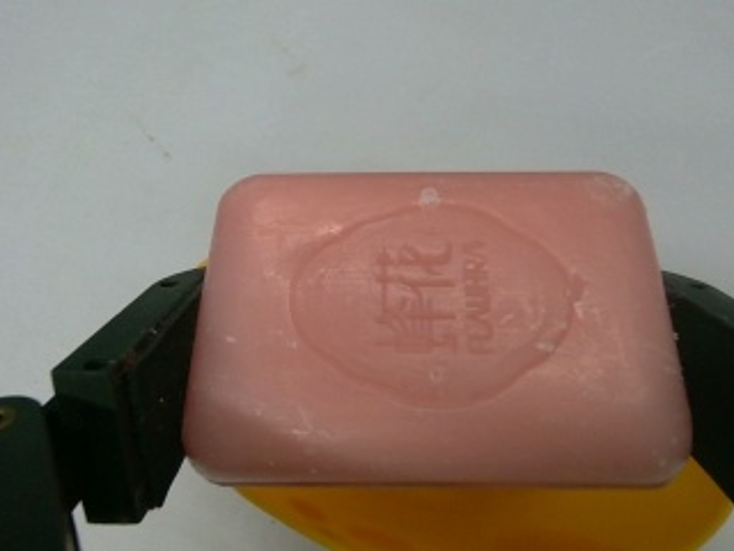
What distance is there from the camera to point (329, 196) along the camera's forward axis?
3.33 inches

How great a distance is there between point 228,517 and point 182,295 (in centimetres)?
10.0

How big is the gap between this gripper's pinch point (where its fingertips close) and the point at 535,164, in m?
0.107

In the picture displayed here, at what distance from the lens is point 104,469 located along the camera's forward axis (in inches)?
2.62

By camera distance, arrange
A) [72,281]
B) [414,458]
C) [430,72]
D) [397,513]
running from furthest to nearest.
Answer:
[430,72] → [72,281] → [397,513] → [414,458]

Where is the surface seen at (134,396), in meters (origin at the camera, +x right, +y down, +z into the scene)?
(-0.031, 0.016, 0.067)

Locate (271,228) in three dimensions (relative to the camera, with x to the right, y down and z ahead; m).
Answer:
(-0.016, -0.008, 0.083)

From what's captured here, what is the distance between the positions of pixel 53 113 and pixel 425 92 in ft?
0.578

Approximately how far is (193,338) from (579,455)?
6.2cm

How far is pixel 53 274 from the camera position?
0.201 metres

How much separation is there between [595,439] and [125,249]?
18.7cm

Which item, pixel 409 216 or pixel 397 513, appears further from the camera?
pixel 397 513

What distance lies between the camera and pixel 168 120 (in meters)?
0.228

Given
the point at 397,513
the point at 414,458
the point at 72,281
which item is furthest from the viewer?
the point at 72,281

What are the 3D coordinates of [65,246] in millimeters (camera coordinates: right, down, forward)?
(-123, -12, 206)

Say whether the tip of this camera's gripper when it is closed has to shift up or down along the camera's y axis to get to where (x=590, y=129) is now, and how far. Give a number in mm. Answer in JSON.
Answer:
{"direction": "up", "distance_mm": 64}

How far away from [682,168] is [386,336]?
6.46 inches

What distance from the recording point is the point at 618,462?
0.226ft

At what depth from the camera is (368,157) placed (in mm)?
204

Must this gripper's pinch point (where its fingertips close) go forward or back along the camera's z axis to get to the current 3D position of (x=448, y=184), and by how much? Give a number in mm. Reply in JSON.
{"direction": "back", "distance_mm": 28}

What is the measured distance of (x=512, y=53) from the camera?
0.713ft

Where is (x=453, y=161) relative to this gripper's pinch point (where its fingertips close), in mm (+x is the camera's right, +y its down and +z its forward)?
(22, -52, 85)

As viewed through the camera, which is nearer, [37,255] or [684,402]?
[684,402]

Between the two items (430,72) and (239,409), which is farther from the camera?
(430,72)

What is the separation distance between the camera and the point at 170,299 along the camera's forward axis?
82 millimetres

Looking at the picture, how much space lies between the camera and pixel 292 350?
7.6 centimetres
